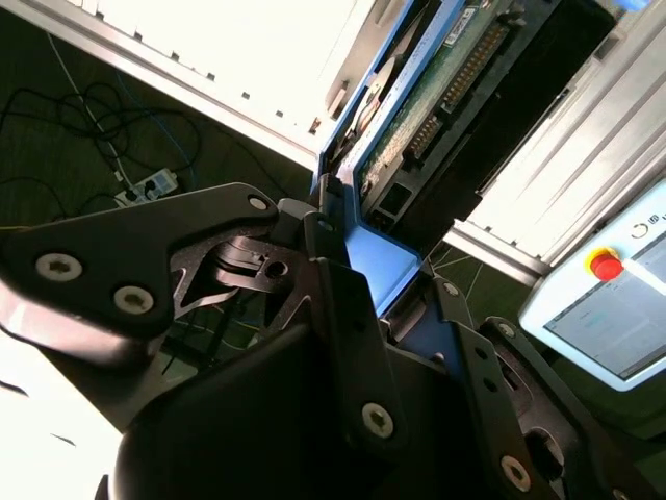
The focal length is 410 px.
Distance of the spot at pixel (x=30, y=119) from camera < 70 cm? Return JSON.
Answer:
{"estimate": false}
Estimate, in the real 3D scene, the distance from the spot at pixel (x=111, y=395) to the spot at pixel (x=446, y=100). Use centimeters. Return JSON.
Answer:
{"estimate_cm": 11.0}
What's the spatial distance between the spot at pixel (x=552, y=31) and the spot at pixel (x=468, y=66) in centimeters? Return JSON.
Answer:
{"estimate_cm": 2.1}
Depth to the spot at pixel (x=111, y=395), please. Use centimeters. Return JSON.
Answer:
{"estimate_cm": 6.3}
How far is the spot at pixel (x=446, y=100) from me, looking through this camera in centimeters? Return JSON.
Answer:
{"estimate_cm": 12.0}
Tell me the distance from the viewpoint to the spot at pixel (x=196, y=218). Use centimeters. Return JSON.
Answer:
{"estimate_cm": 9.2}
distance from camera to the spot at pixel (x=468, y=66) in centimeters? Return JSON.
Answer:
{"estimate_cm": 11.5}
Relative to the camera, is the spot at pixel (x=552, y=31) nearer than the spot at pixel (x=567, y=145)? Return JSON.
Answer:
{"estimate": true}
